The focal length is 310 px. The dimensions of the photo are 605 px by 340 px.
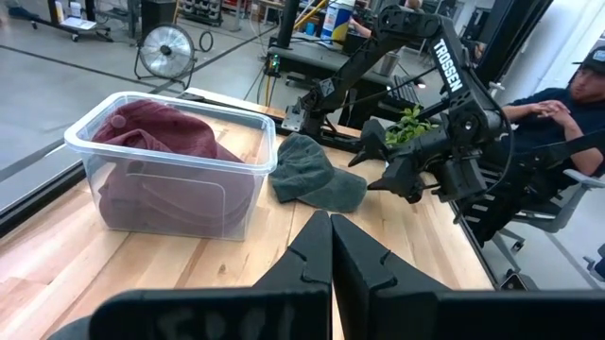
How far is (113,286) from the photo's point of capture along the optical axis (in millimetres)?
362

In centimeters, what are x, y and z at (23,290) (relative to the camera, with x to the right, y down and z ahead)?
(-31.5, 13.1, 33.9)

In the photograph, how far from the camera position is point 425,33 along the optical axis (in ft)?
1.741

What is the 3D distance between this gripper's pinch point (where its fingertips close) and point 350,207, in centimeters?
51.6

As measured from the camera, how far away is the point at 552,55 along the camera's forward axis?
325.9 centimetres

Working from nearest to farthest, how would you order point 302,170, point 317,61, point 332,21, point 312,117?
1. point 302,170
2. point 312,117
3. point 317,61
4. point 332,21

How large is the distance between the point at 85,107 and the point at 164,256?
2.233m

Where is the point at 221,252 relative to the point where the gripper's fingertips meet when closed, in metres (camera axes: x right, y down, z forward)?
(-0.130, 0.096, 0.330)

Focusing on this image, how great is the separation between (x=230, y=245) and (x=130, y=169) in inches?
6.77

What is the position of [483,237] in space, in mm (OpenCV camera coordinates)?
(574, 208, 977)

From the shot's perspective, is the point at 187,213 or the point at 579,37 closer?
the point at 187,213

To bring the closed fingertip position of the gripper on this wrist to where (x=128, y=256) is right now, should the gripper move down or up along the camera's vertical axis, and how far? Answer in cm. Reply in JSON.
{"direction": "down", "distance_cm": 9.2}

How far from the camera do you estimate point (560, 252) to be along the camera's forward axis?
212.2 cm

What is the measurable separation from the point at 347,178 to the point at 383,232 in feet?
0.438

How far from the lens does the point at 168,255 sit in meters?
0.418

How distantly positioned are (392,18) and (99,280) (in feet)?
2.006

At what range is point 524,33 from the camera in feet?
2.427

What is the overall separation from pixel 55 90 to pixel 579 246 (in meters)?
3.997

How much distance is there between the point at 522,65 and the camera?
354.8cm

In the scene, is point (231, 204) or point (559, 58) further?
point (559, 58)

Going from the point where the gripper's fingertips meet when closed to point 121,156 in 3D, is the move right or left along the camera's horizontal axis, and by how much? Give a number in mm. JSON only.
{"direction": "left", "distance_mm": 223}

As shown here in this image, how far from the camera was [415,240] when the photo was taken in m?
0.592

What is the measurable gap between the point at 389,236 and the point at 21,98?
259.5 centimetres

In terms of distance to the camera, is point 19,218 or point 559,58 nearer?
point 19,218

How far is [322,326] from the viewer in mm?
37

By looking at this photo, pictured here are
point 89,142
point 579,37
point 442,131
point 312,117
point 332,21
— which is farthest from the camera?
point 579,37

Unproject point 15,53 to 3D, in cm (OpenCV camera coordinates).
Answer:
(-238.2, -98.5, 249.6)
